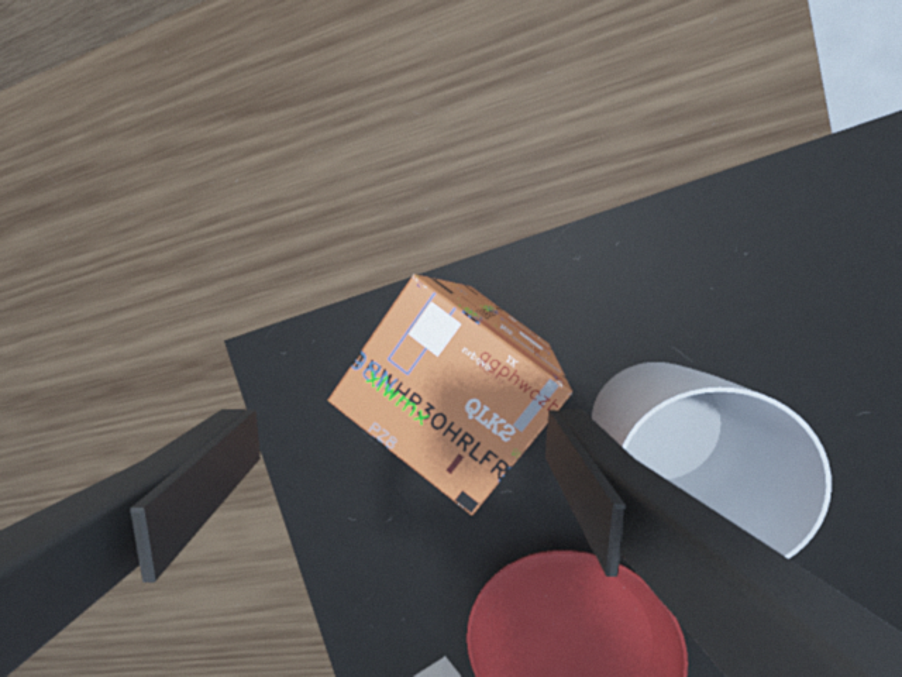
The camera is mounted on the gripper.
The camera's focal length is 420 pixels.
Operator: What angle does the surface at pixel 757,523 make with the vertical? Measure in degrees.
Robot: 1
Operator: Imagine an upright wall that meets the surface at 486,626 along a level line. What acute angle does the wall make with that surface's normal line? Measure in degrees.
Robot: 31
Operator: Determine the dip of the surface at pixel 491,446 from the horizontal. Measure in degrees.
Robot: 0
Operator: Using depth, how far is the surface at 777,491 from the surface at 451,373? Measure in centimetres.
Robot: 20
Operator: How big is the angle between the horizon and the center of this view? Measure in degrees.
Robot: 78
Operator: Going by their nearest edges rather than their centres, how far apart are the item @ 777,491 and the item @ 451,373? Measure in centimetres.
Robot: 5
